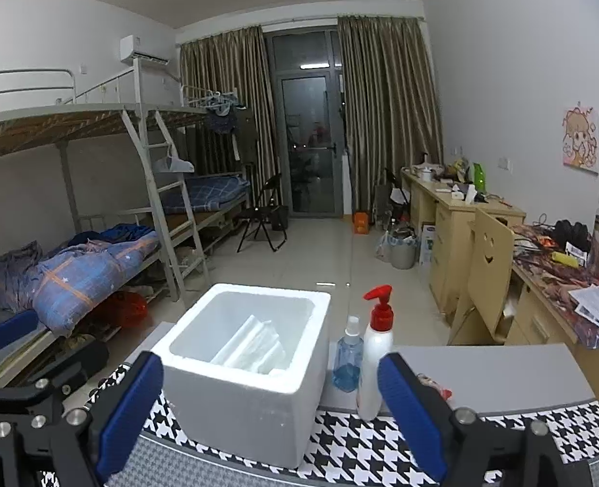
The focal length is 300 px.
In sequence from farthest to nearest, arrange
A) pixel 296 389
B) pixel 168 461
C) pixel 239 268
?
pixel 239 268, pixel 168 461, pixel 296 389

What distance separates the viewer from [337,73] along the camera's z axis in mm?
3392

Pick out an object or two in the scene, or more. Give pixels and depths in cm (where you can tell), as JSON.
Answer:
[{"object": "table", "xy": [512, 375], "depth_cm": 39.3}, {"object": "bunk bed", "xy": [75, 147], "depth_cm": 202.5}, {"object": "small blue spray bottle", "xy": [348, 355], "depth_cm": 40.2}, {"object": "bundled blue quilt", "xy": [90, 273], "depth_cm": 114.2}, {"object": "black-and-white houndstooth cloth", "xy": [366, 457], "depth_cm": 30.1}, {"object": "white pump bottle", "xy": [376, 355]}]

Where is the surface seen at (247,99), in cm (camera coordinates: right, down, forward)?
(-62.3, -189.1, 350.9)

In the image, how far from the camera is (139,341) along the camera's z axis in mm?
1640

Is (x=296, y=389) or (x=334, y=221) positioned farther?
(x=334, y=221)

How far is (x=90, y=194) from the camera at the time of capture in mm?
2250

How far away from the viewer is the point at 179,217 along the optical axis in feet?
8.906

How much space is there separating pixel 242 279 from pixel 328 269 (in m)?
0.754

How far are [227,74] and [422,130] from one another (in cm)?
257.8

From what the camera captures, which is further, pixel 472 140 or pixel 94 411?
pixel 472 140

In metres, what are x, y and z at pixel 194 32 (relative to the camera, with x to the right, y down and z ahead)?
(-1.374, -3.068, 3.269)

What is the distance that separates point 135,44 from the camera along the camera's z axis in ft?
7.795

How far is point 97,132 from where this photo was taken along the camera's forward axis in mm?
2078

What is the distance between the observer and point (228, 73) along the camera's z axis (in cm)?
341.6

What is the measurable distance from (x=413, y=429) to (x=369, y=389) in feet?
0.974

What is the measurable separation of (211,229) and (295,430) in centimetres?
319.5

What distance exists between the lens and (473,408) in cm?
34.7
